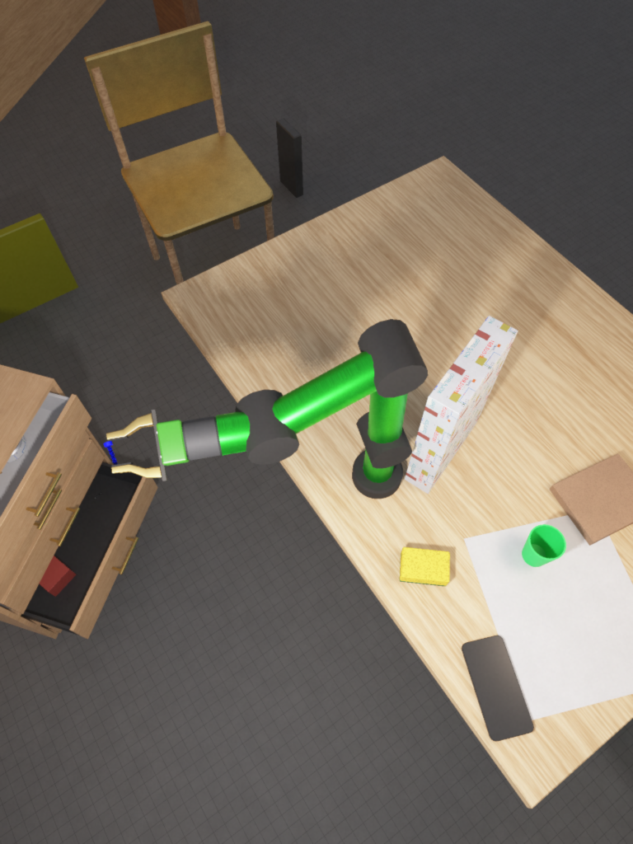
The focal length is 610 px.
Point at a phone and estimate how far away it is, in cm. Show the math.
Position in the image: (497, 688)
Edge pixels: (475, 695), (517, 681)
Size in pixels = √((517 - 475)² + (695 - 681)²) = 44 px
Real size ≈ 7.7 cm
Depth = focal length · real size / size in pixels = 610 · 7.7 / 44 = 106.8 cm
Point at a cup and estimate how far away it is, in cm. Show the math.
Position in the image: (543, 546)
Edge pixels: (521, 553), (562, 535)
Size in pixels = √((562 - 521)² + (553 - 535)²) = 45 px
Real size ≈ 7.8 cm
Depth = focal length · real size / size in pixels = 610 · 7.8 / 45 = 105.7 cm
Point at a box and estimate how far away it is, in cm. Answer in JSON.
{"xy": [458, 402], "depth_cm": 94.6}
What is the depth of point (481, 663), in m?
1.048
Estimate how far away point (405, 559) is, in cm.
111.2
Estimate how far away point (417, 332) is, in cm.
140.7
